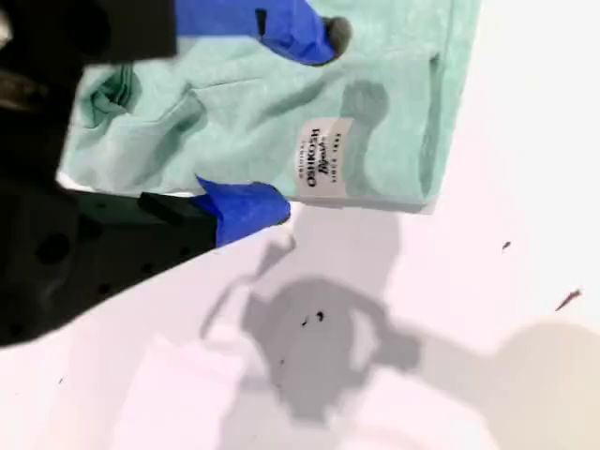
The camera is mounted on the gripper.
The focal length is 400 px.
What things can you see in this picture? I can see a black gripper with blue-wrapped fingertips, a mint green piece of clothing with a label, and a white surface with shadows and dark marks.
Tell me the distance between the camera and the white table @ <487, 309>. Roughly 0.112 m.
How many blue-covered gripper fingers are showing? There are two blue-covered fingers showing.
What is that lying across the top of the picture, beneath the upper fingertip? A folded mint green garment
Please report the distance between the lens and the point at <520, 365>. Around 0.107 m.
